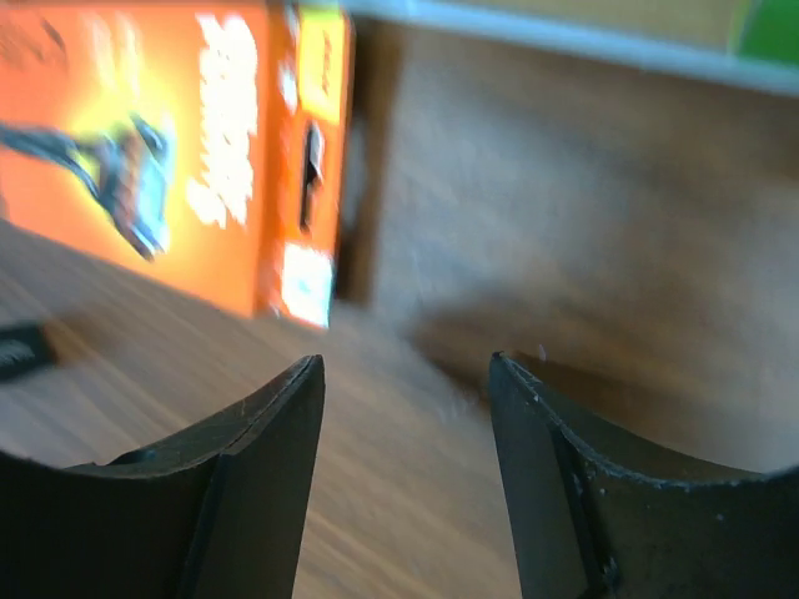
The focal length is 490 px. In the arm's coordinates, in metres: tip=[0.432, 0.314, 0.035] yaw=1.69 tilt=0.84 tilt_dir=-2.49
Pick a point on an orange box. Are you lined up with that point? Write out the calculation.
Orange box: pixel (162, 150)
Spot straight below the gripper: (434, 351)
Error right in the picture ≈ -0.098 m
Error up in the picture ≈ 0.068 m
Picture right, in the arm's axes = (cos(yaw), sin(yaw)) = (cos(1.69), sin(1.69)) = (-0.119, 0.993)
Picture up, in the arm's axes = (-sin(yaw), cos(yaw)) = (-0.993, -0.119)
Move = error right × picture right + error up × picture up = -0.098 × (-0.119, 0.993) + 0.068 × (-0.993, -0.119) = (-0.056, -0.105) m
New position = tip + move = (0.432, 0.314) + (-0.056, -0.105) = (0.376, 0.209) m
Length of the move = √((-0.056)² + (-0.105)²) = 0.119 m
Lined up (within 0.02 m)? 0.119 ≥ 0.02, so no
